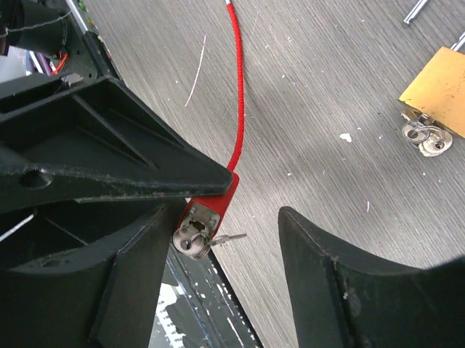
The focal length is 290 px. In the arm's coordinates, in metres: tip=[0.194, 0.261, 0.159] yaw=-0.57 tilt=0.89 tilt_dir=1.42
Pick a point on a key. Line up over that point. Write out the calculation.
Key: pixel (195, 239)
Where the gripper would land: (224, 211)
Gap right in the picture ≈ -0.007 m
Gap up in the picture ≈ -0.011 m
Picture right, in the arm's axes = (cos(yaw), sin(yaw)) = (cos(-0.57), sin(-0.57)) = (0.842, -0.540)
Picture up, in the arm's axes = (-sin(yaw), cos(yaw)) = (0.540, 0.842)
Move = gap right × picture right + gap up × picture up = -0.007 × (0.842, -0.540) + (-0.011) × (0.540, 0.842) = (-0.012, -0.005) m
New position = tip + move = (0.194, 0.261) + (-0.012, -0.005) = (0.182, 0.256) m
Length of the move = √((-0.012)² + (-0.005)²) = 0.013 m
Lined up already (within 0.02 m)? 0.013 < 0.02, so yes
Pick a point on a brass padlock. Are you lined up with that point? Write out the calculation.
Brass padlock: pixel (436, 83)
Where the gripper would land: (224, 211)
Gap right in the picture ≈ 0.109 m
Gap up in the picture ≈ 0.082 m
Picture right, in the arm's axes = (cos(yaw), sin(yaw)) = (cos(-0.57), sin(-0.57)) = (0.842, -0.540)
Picture up, in the arm's axes = (-sin(yaw), cos(yaw)) = (0.540, 0.842)
Move = gap right × picture right + gap up × picture up = 0.109 × (0.842, -0.540) + 0.082 × (0.540, 0.842) = (0.136, 0.010) m
New position = tip + move = (0.194, 0.261) + (0.136, 0.010) = (0.330, 0.271) m
Length of the move = √(0.136² + 0.010²) = 0.136 m
Lined up (within 0.02 m)? 0.136 ≥ 0.02, so no
